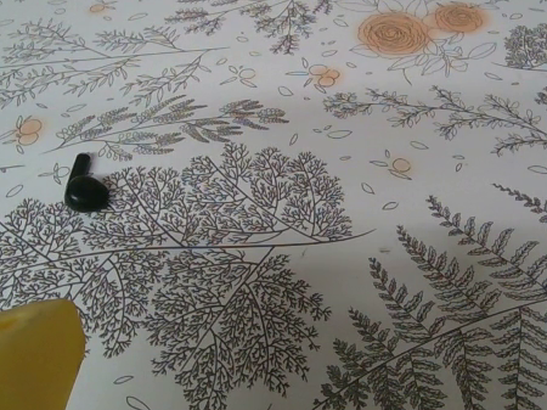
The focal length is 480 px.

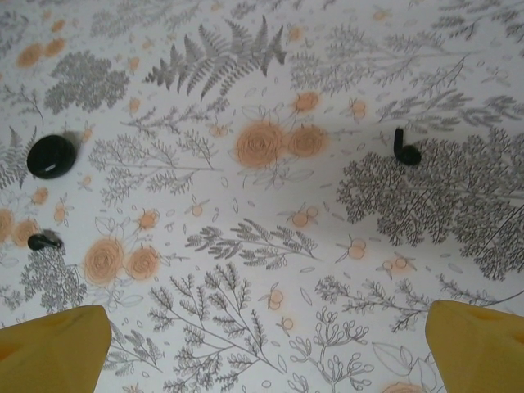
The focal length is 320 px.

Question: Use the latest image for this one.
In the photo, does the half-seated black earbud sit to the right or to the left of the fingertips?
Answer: Right.

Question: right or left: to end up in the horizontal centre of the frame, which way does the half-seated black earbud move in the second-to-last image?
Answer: Right.

